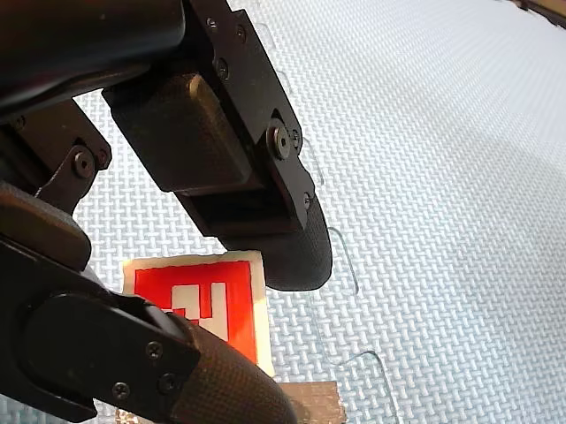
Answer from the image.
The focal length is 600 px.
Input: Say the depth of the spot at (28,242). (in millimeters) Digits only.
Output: 78
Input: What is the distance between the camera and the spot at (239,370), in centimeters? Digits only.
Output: 9
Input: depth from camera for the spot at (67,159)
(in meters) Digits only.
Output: 0.12
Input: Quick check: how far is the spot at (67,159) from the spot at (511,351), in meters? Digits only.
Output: 0.18
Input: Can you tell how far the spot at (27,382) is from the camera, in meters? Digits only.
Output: 0.08
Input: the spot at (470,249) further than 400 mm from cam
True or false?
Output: false
